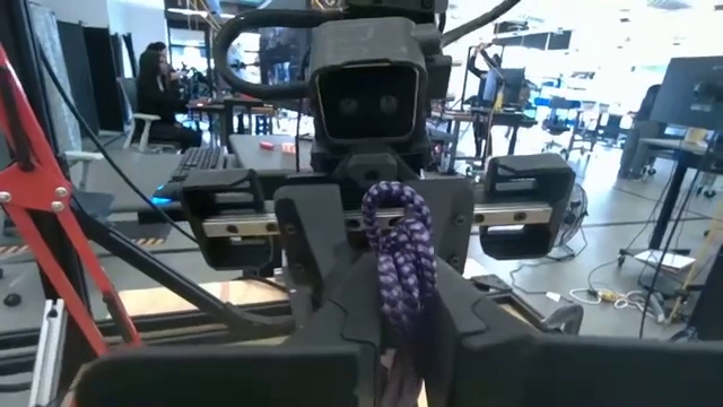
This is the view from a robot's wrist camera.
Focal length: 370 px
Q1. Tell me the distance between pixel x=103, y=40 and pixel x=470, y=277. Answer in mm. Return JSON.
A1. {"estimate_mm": 6230}

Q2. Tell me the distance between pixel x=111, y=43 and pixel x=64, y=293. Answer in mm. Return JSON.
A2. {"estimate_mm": 6143}

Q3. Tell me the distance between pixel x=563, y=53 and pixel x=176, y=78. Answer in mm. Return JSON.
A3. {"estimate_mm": 4628}

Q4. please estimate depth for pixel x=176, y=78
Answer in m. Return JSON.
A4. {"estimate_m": 3.505}

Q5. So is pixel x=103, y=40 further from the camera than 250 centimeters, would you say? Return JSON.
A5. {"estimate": true}

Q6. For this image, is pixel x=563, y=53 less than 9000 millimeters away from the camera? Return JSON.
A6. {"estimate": true}

